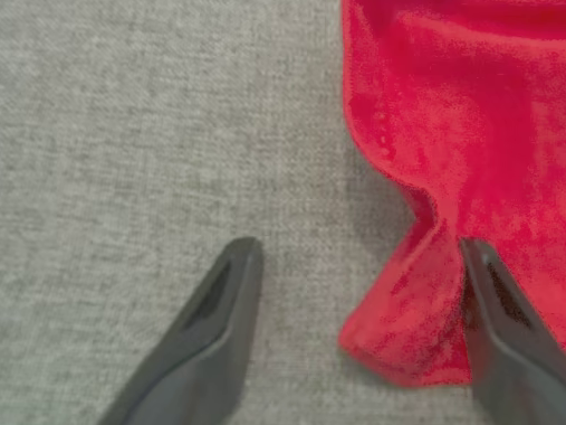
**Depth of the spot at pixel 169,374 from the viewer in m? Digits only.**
0.074

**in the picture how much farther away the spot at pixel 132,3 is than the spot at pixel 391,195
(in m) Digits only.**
0.024

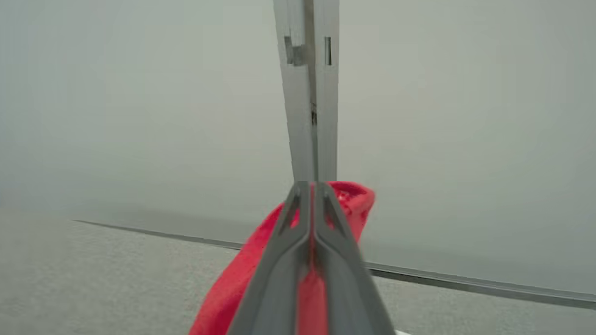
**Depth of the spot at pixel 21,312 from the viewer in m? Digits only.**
0.257

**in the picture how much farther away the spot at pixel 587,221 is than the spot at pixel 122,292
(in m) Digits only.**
0.145

